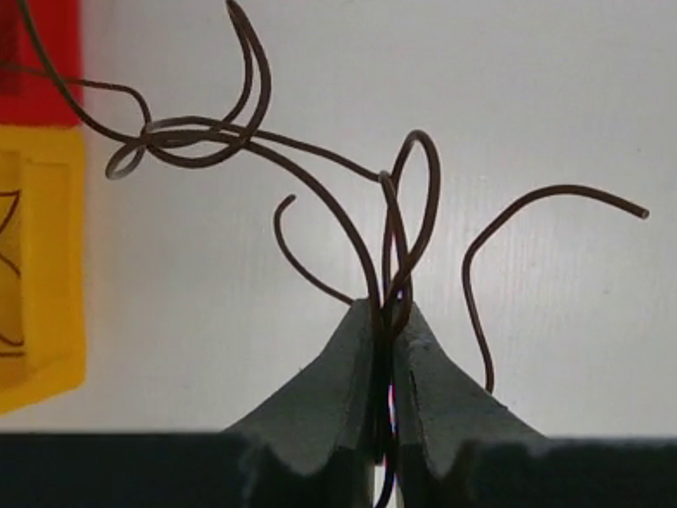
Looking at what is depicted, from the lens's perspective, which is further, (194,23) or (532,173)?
(532,173)

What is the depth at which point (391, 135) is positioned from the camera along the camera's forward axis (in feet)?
1.18

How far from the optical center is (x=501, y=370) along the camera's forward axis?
38.2 centimetres

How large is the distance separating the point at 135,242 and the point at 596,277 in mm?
254

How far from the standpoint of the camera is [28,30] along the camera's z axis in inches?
11.53

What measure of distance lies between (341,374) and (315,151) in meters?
0.27

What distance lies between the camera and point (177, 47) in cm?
34.1

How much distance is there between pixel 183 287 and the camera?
35.7 cm

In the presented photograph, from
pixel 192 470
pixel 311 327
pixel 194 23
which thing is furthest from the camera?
pixel 311 327

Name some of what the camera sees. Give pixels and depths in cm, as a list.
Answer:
- yellow bin (52, 261): 31.3 cm

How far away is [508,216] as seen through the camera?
37.1 cm

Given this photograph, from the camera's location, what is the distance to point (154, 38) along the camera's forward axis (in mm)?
340

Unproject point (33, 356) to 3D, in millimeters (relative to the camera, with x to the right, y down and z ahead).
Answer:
(-133, 45, 309)

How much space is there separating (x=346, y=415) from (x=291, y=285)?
28.0 cm

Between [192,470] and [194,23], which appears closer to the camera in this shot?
[192,470]

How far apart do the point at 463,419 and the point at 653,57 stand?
35.5 centimetres

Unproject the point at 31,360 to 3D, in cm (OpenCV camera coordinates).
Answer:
(-13.4, 4.6, 30.9)

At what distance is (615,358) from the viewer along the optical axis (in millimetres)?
389
